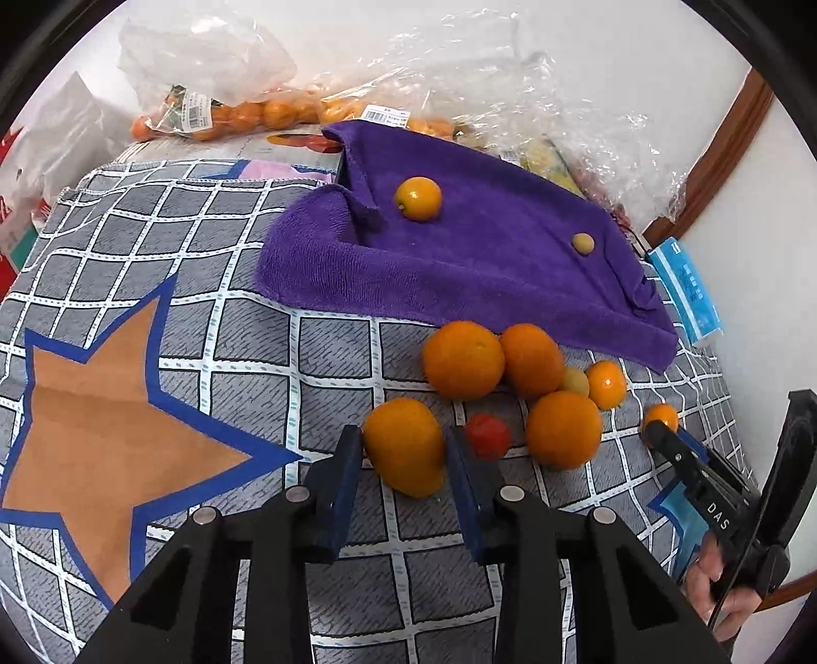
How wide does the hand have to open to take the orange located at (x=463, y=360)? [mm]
approximately 40mm
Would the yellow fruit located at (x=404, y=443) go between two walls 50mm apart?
yes
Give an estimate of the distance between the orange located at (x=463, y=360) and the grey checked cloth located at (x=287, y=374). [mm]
approximately 80mm
